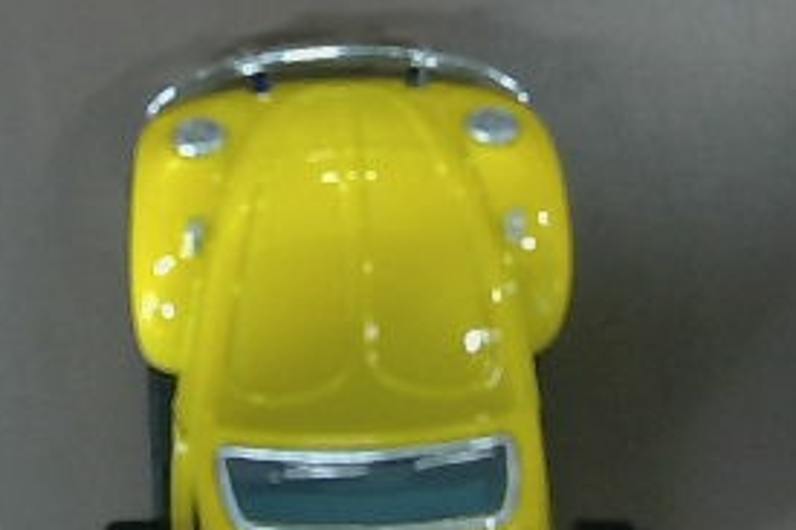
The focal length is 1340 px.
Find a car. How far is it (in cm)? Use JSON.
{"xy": [351, 236], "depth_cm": 14.7}
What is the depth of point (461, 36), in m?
0.170
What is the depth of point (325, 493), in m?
0.143
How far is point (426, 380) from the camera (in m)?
0.144
